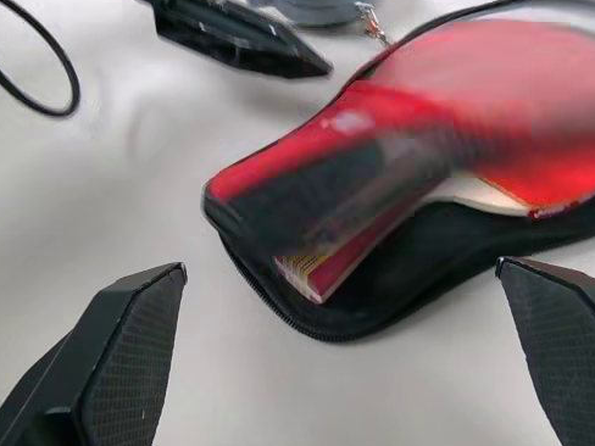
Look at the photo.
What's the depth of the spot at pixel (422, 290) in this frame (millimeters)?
About 223 millimeters.
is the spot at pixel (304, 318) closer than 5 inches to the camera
No.
